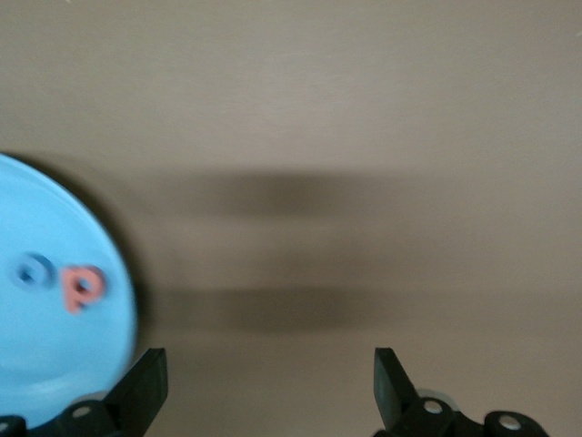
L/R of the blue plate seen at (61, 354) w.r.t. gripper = Left
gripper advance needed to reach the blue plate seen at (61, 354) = 76 mm
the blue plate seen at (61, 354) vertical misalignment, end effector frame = Down by 37 mm
